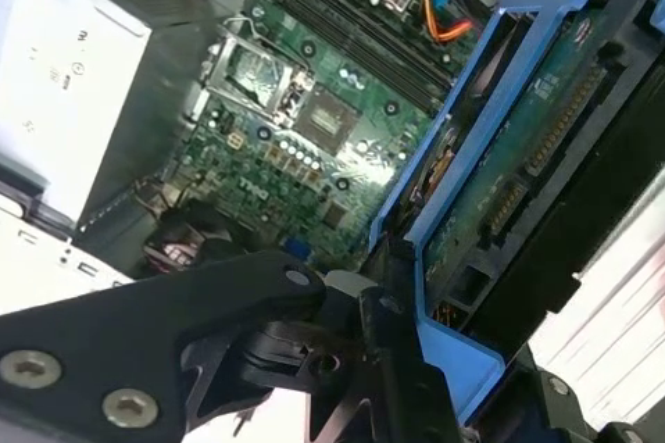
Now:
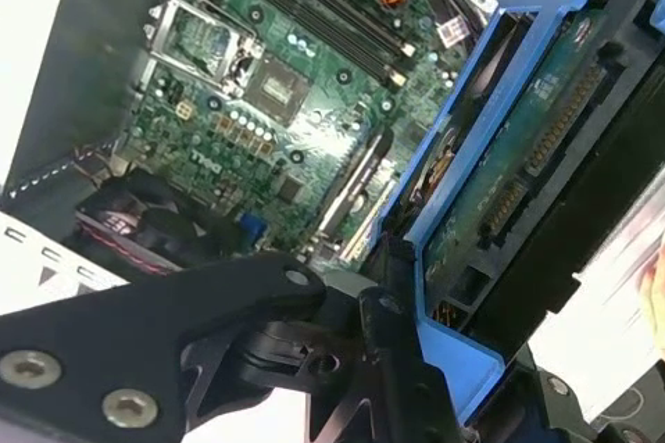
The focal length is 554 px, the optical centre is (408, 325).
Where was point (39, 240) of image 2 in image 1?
[109, 274]
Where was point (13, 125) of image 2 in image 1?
[89, 166]
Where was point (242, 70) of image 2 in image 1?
[292, 101]
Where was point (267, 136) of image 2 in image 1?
[314, 165]
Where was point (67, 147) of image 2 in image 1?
[127, 179]
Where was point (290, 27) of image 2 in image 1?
[342, 61]
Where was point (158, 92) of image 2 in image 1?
[211, 123]
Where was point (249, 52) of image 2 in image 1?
[300, 84]
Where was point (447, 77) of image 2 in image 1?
hidden
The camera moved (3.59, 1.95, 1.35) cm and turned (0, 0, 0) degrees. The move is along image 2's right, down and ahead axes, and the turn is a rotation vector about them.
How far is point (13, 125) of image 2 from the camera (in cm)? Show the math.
In image 1: (89, 166)
Lens distortion: too large to triangulate
Depth ≈ 30.6 cm
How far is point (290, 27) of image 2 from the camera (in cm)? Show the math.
In image 1: (342, 61)
Lens distortion: small
With the camera's turn undone = (342, 61) rotated by (0, 0, 0) degrees = (342, 61)
Parallax in x = 342 − 290 = 52 px
Pixels from centre = 342 − 408 = -66 px
Depth = (focal length × move right − pixels from centre × move ahead) / parallax = (554 × 3.59 − (-66) × 1.35) / 52 = (1988.86 − (-89.1)) / 52 = 2077.96 / 52 = 40.0 cm
